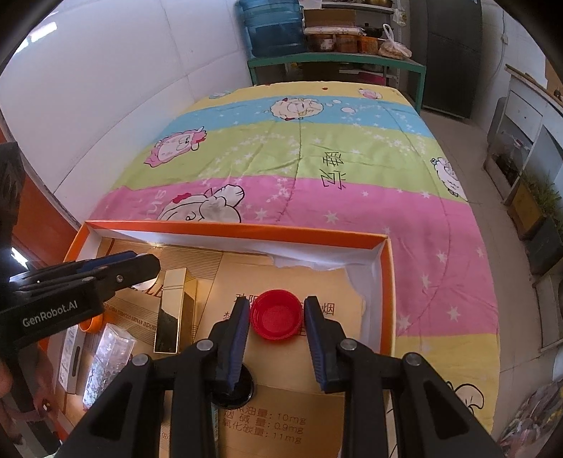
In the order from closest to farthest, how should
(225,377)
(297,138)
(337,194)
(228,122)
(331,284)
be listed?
(225,377) < (331,284) < (337,194) < (297,138) < (228,122)

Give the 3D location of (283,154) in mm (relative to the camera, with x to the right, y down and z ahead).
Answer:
(2, -83, 233)

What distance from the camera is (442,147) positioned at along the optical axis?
3.543ft

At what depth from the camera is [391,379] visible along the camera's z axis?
5.9cm

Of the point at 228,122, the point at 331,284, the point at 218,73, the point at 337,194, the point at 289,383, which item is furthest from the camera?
the point at 218,73

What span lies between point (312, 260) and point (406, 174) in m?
0.143

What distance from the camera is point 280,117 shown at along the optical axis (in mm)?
301

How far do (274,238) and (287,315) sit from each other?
48 mm

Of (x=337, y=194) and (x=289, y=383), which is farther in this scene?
(x=337, y=194)

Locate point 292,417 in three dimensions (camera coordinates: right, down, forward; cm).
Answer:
(0.7, 10.2, 8.6)

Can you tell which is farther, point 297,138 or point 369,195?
point 297,138

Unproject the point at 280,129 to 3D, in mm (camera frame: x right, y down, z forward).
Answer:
(0, -133, 272)

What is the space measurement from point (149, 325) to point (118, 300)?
49 mm

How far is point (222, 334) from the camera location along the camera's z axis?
0.272 ft

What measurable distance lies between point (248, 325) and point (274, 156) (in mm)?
183

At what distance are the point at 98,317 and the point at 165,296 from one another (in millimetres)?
87

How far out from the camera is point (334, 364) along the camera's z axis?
6.8 cm

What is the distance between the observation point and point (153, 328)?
0.127 meters

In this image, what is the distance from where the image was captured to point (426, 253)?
14.0 cm

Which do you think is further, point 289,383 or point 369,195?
point 369,195

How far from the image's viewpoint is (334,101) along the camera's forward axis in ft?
1.061

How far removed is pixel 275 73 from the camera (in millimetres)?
1201

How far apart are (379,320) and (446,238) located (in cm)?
10.4
